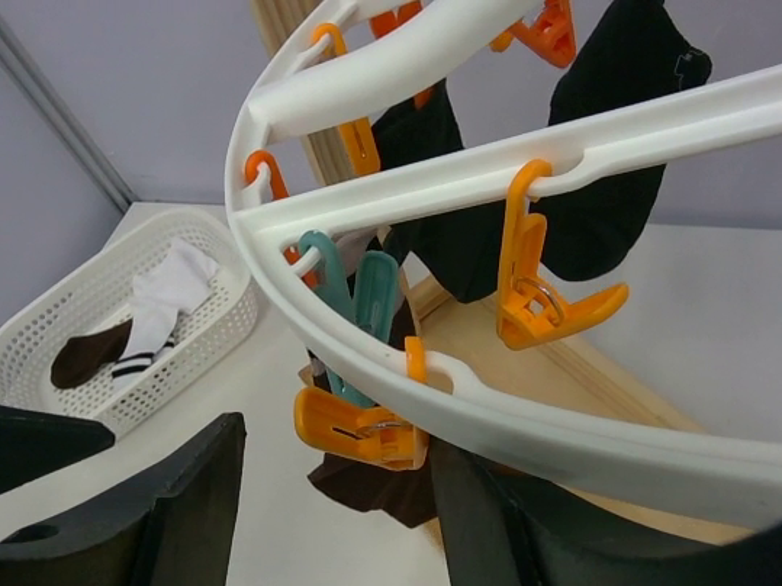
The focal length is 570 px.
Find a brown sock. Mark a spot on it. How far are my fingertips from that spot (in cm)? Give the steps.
Where the fingertips would meet: pixel (335, 428), depth ≈ 14.9 cm
Brown sock: pixel (83, 354), depth ≈ 77.4 cm
Forward = object depth − fingertip depth = 77.4 − 14.9 = 62.5 cm
Right of the fingertips ≈ -35.3 cm
Down from the fingertips ≈ -1.9 cm
Distance = √(forward² + right² + down²) = √(62.5² + (-35.3)² + (-1.9)²) = 71.8 cm
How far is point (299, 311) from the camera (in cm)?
13.7
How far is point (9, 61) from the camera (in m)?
0.76
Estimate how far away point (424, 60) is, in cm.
16.9
